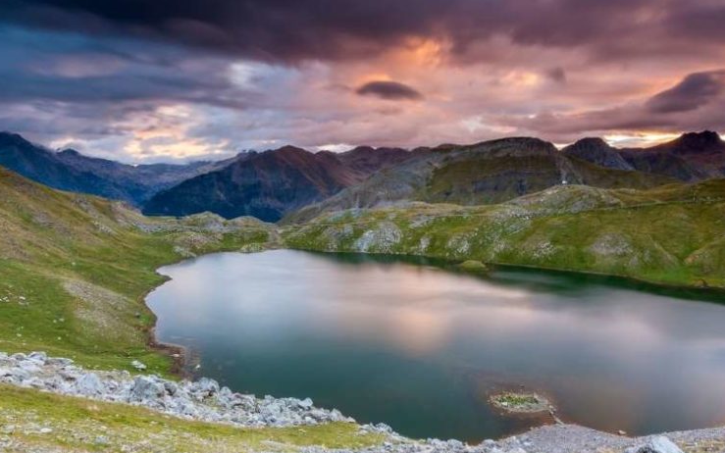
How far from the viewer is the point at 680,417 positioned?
184 ft

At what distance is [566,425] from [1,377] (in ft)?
179

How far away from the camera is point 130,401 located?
42552 millimetres

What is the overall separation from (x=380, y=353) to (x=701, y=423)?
43.7m

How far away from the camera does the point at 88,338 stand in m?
78.1

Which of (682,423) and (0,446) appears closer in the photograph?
(0,446)

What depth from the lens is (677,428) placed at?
5344 cm

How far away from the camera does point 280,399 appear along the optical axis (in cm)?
5657

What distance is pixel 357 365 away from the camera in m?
73.4

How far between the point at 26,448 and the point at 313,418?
1225 inches

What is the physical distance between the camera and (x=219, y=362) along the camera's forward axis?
76.0 meters

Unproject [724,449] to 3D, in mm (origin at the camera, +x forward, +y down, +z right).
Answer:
(31658, 15183, 24559)

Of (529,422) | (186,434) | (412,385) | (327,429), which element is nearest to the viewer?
(186,434)

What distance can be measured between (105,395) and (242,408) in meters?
13.1

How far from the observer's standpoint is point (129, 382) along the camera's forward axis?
47834 mm

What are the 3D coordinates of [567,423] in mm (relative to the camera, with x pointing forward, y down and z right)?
(55353, 23032, 23970)

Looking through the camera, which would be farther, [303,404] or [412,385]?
[412,385]

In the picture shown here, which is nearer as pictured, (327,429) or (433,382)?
(327,429)

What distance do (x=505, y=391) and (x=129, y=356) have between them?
55552 mm

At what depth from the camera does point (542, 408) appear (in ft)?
193

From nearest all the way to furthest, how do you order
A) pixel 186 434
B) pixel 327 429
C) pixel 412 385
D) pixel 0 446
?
pixel 0 446
pixel 186 434
pixel 327 429
pixel 412 385

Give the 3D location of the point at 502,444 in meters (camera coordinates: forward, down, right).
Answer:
(47.24, 21.68, 13.95)

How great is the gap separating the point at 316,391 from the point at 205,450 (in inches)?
1354
